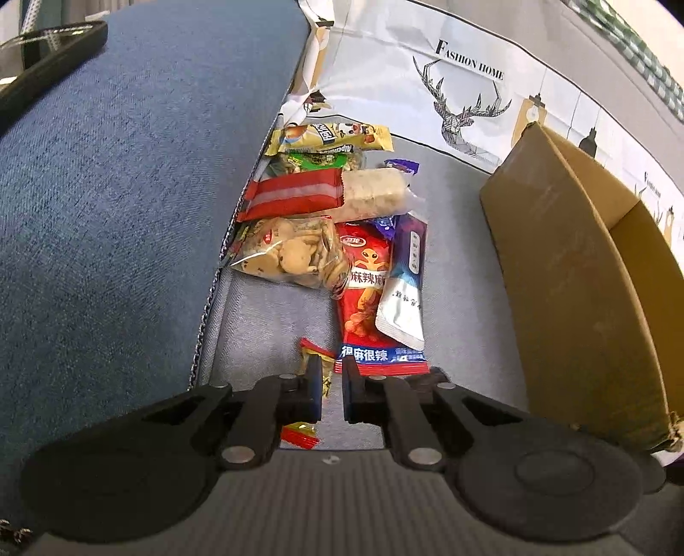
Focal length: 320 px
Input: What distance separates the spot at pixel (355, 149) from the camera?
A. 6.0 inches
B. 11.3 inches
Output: B
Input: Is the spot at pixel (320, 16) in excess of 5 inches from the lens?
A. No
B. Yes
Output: B
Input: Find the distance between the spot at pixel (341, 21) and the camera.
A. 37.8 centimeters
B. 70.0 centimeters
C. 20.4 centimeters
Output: A
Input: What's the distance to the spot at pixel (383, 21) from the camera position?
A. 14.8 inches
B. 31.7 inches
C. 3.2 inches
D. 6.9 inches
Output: A
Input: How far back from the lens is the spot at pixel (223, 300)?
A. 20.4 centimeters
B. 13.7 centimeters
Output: A
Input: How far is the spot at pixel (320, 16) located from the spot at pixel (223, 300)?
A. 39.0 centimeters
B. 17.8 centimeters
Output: A
